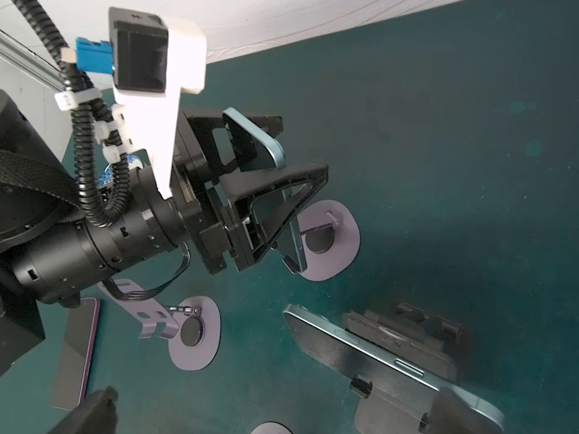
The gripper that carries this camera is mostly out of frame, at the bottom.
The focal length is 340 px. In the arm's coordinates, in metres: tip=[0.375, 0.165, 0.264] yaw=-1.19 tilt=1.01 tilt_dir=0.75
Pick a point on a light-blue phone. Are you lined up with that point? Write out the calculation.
Light-blue phone: pixel (265, 149)
Where the gripper would land if lowered vertically: (394, 395)
Error right in the picture ≈ -0.039 m
Error up in the picture ≈ 0.136 m
Picture right, in the arm's axes = (cos(yaw), sin(yaw)) = (cos(-1.19), sin(-1.19)) = (0.372, -0.928)
Picture up, in the arm's axes = (-sin(yaw), cos(yaw)) = (0.928, 0.372)
Move = error right * picture right + error up * picture up = -0.039 * (0.372, -0.928) + 0.136 * (0.928, 0.372) = (0.112, 0.087) m
Goal = tip + move = (0.375, 0.165) + (0.112, 0.087) = (0.487, 0.252) m
Distance to move = sqrt(0.112^2 + 0.087^2) = 0.142 m
Lined up (within 0.02 m)? 0.142 >= 0.02, so no
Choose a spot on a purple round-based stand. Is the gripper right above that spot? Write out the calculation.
Purple round-based stand: pixel (328, 243)
Where the gripper would land if lowered vertically: (394, 395)
Error right in the picture ≈ -0.062 m
Error up in the picture ≈ 0.137 m
Picture right, in the arm's axes = (cos(yaw), sin(yaw)) = (cos(-1.19), sin(-1.19)) = (0.372, -0.928)
Picture up, in the arm's axes = (-sin(yaw), cos(yaw)) = (0.928, 0.372)
Move = error right * picture right + error up * picture up = -0.062 * (0.372, -0.928) + 0.137 * (0.928, 0.372) = (0.104, 0.109) m
Goal = tip + move = (0.375, 0.165) + (0.104, 0.109) = (0.479, 0.274) m
Distance to move = sqrt(0.104^2 + 0.109^2) = 0.151 m
Lined up (within 0.02 m)? 0.151 >= 0.02, so no
